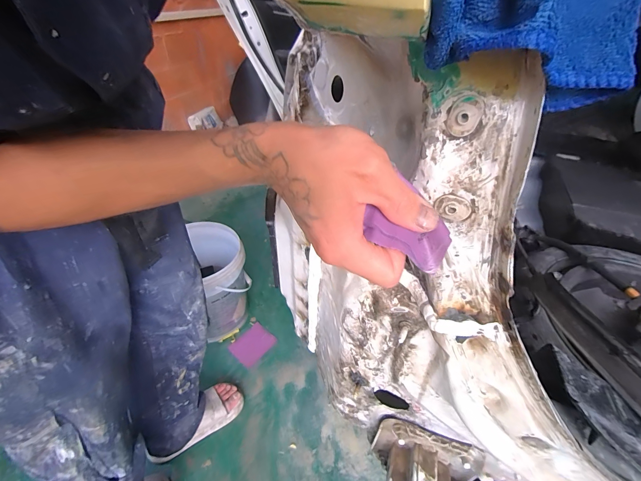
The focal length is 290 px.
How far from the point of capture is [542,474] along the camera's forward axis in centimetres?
23.7

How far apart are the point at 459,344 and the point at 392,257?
10.7 cm

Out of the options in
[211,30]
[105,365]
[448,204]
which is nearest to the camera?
[448,204]

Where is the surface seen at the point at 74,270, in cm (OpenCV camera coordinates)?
(-29.6, 3.6, 34.9)

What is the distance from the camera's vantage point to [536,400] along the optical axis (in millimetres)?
210

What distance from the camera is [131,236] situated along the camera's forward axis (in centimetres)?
36.9

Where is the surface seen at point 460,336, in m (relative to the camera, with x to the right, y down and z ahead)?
(0.111, 0.076, 0.229)

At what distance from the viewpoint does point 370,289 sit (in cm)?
29.2

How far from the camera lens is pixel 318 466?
78.3cm

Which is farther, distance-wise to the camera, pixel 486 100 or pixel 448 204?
pixel 448 204

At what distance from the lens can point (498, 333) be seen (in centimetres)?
20.8

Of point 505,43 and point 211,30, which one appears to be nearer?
point 505,43

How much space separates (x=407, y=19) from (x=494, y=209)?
0.391 ft

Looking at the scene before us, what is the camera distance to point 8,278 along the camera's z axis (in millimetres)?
298

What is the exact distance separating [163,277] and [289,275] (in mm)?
211

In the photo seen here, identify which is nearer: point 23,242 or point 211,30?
point 23,242

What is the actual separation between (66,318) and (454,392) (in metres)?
0.437

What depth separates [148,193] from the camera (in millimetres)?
195

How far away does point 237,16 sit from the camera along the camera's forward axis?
4.492 feet

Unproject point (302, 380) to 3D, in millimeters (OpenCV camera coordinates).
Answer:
(-60, 459, 947)

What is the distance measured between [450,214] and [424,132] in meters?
0.055

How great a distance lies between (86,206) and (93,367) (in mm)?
294

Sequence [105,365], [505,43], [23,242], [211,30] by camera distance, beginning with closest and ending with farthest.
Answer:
[505,43] → [23,242] → [105,365] → [211,30]
